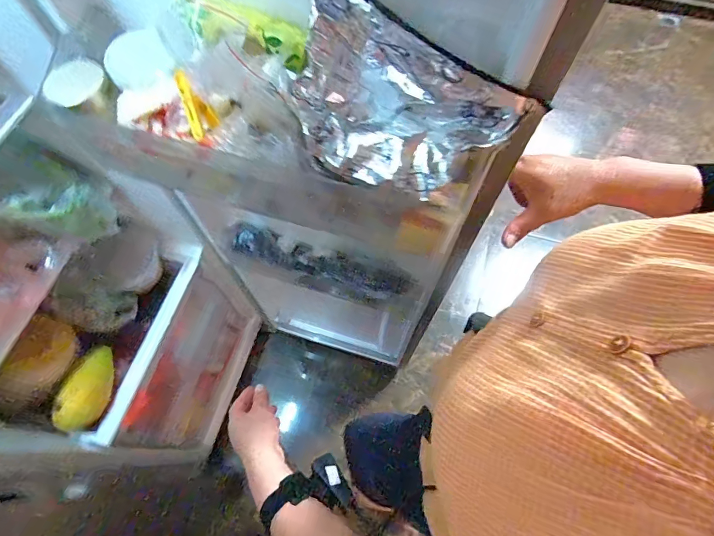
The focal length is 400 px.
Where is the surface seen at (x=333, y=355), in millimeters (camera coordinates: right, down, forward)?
(-81, 308, 1419)

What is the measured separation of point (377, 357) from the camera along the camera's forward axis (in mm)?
1266

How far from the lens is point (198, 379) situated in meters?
1.196

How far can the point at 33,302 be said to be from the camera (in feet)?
2.115

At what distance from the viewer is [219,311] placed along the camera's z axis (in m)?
1.239

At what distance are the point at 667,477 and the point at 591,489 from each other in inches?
1.34

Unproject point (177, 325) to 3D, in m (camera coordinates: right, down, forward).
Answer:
(-0.518, 0.165, 1.170)

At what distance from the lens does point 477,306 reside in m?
1.496

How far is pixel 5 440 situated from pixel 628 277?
0.826 metres

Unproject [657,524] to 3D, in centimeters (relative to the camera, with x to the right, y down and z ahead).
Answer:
(12.1, 10.3, 16.0)

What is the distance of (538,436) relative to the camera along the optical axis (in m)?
0.223

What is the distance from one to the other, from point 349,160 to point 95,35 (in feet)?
0.965

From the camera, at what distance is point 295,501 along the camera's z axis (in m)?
0.445

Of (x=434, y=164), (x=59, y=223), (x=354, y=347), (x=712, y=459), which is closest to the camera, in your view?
(x=712, y=459)

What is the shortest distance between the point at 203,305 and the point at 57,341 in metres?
0.484

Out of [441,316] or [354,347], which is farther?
[441,316]

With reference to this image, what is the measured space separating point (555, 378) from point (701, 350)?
2.88 inches

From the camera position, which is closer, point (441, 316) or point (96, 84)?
point (96, 84)

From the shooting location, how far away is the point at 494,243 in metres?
1.384

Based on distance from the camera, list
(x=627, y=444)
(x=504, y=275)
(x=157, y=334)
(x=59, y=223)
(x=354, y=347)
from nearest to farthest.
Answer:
(x=627, y=444), (x=59, y=223), (x=157, y=334), (x=354, y=347), (x=504, y=275)

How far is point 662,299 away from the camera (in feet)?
0.729

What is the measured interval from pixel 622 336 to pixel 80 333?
0.875m
